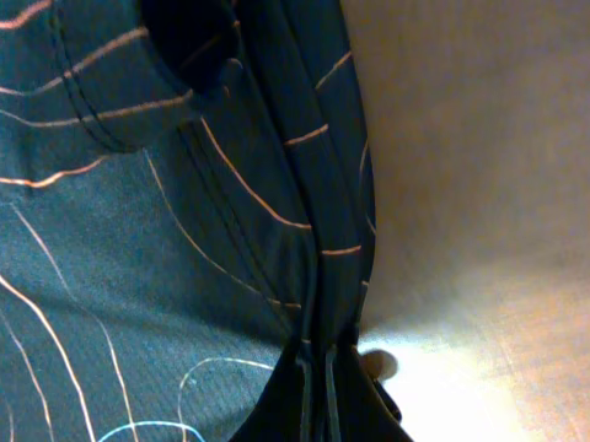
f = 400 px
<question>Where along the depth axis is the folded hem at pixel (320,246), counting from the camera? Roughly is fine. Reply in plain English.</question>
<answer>The distance between the lens and the folded hem at pixel (320,246) is 8 centimetres.</answer>
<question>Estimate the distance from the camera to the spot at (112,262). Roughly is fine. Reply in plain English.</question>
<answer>Seen from the camera, the spot at (112,262) lies at a depth of 9 centimetres.</answer>
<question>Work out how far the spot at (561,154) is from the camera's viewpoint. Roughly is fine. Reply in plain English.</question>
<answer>The distance from the camera to the spot at (561,154) comes out to 8 centimetres.</answer>
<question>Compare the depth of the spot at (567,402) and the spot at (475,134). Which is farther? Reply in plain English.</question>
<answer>Depth comparison of the spot at (567,402) and the spot at (475,134): the farther is the spot at (567,402).</answer>
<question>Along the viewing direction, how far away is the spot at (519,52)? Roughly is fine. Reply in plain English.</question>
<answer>Relative to the camera, the spot at (519,52) sits at a depth of 7 centimetres.</answer>
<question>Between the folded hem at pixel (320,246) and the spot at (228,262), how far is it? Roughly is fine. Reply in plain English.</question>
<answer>The actual distance between the spot at (228,262) and the folded hem at pixel (320,246) is close to 2 centimetres.</answer>
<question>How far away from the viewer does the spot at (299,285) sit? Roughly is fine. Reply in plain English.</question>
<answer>The camera sees the spot at (299,285) at a depth of 9 centimetres.</answer>
